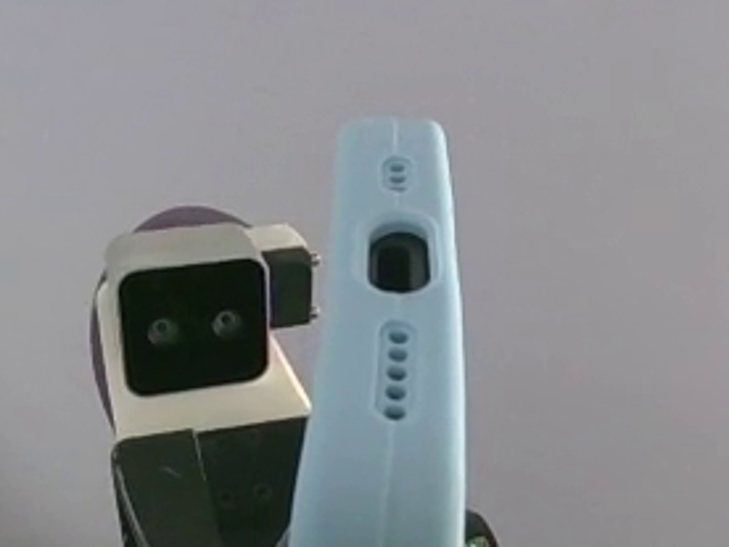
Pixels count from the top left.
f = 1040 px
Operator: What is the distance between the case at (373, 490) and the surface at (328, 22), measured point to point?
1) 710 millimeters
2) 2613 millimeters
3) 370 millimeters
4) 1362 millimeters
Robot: 1)
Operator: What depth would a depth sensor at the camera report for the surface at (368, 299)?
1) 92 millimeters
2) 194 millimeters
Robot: 1)
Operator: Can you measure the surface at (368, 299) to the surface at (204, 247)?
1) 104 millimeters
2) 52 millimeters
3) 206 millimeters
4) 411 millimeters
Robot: 3)
